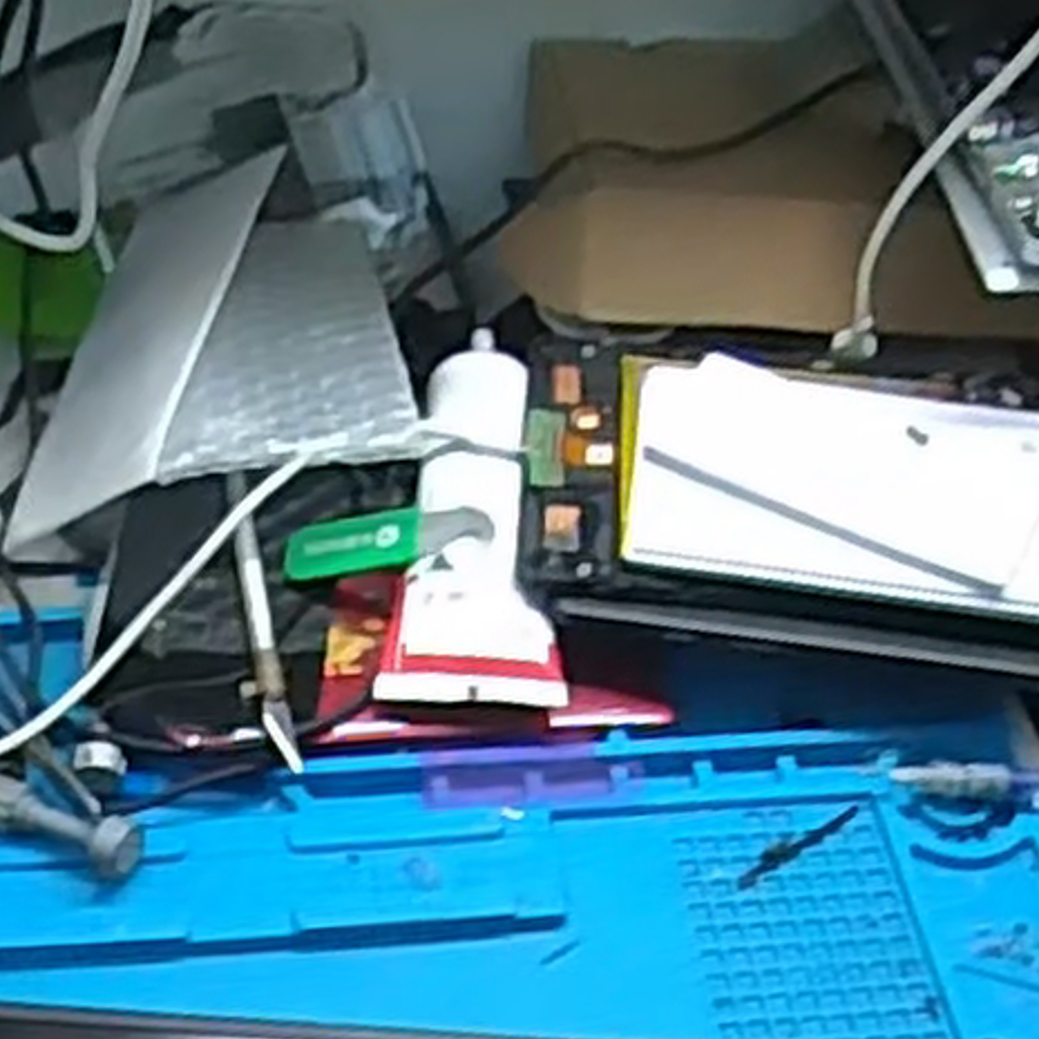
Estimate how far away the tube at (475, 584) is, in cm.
57.4
